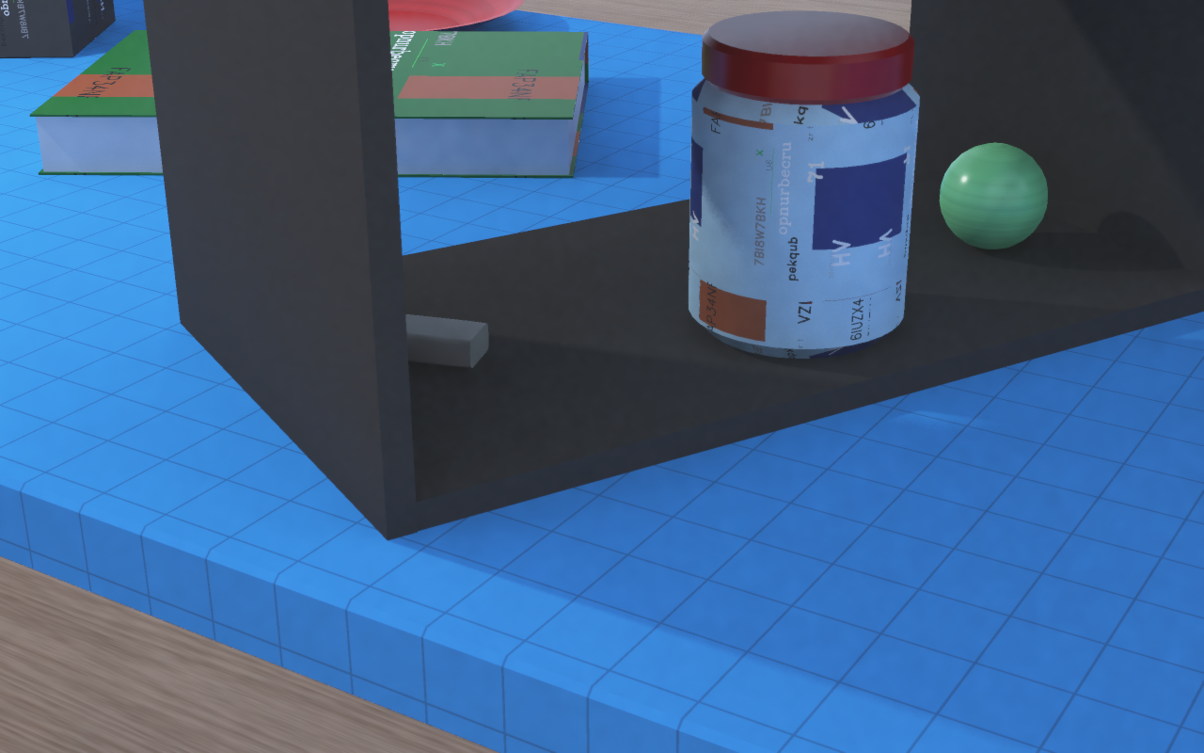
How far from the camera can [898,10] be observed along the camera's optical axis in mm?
5220

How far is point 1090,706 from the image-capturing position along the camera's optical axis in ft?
1.296

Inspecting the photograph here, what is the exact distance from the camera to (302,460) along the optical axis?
510 millimetres

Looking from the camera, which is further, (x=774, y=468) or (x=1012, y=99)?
(x=1012, y=99)

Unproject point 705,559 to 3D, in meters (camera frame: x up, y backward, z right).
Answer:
(-0.049, -0.456, 0.028)

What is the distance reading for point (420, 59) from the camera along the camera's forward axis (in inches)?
33.20

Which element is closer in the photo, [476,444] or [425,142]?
[476,444]

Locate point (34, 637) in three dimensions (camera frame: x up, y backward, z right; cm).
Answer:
(-31.7, -207.0, -68.9)

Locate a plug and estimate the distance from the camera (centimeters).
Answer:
(446,341), 54.6 centimeters

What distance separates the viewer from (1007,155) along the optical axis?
627 mm

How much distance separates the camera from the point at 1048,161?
67.7 cm

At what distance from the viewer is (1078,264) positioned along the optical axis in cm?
63.3

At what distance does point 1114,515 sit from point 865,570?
79mm

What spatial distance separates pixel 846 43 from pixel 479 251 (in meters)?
0.180

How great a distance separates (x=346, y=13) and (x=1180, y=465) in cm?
27.6

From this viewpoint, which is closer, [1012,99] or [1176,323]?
[1176,323]

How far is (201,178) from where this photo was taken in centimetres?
54.6

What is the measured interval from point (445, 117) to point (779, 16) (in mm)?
227
